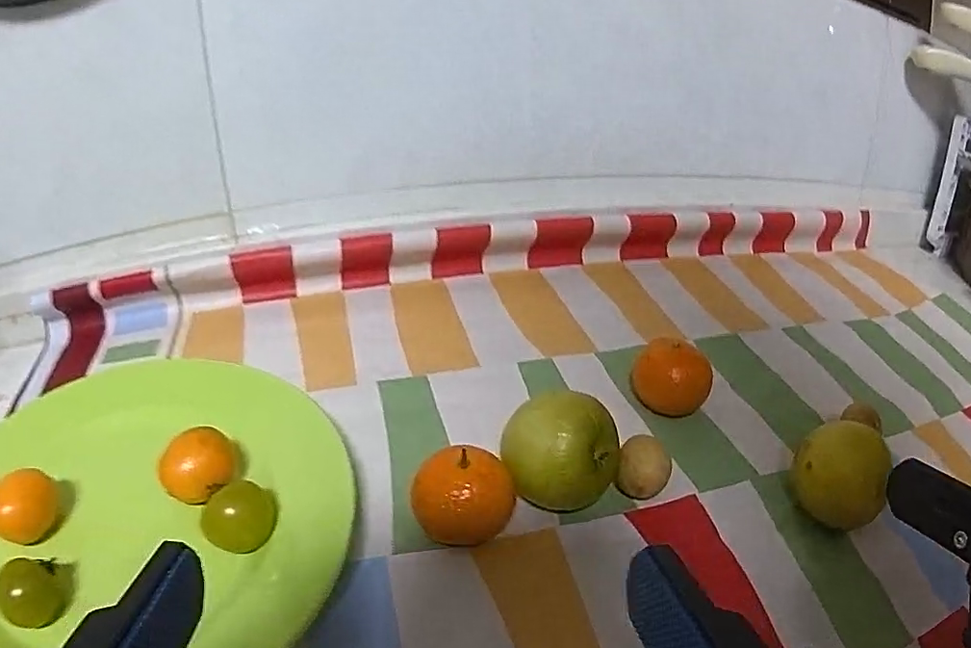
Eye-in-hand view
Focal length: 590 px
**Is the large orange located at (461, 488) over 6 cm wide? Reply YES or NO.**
NO

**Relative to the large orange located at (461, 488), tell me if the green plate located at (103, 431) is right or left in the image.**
Left

